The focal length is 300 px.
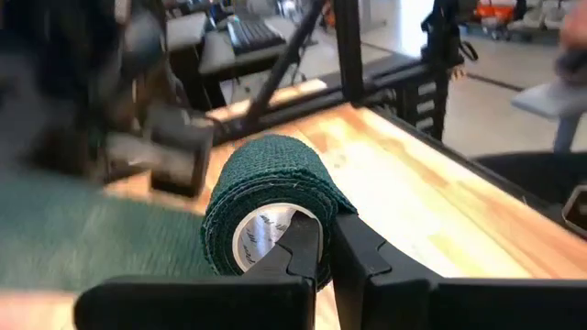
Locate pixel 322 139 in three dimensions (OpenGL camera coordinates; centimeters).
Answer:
(4.6, 4.9, -51.7)

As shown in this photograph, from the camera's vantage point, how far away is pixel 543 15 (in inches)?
106.74

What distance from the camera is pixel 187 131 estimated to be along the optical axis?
0.166 m

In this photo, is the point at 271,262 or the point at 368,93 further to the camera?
the point at 368,93

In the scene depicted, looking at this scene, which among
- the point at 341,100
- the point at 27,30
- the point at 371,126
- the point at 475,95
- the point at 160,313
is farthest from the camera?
the point at 475,95

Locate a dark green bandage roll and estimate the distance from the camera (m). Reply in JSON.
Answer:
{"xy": [266, 198], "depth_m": 0.097}

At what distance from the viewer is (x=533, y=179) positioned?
364mm

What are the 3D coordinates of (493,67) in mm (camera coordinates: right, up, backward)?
(1859, 944, -2759)

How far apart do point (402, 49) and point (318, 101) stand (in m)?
3.297

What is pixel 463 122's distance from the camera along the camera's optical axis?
2115 mm

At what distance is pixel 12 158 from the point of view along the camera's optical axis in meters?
0.129

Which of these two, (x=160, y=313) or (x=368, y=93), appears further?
(x=368, y=93)

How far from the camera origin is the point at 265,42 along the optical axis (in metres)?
0.874

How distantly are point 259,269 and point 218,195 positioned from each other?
0.044 metres

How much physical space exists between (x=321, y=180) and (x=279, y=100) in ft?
1.898

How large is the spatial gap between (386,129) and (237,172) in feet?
1.452

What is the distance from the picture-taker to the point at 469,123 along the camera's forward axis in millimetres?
2103

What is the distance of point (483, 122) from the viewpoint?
6.824ft
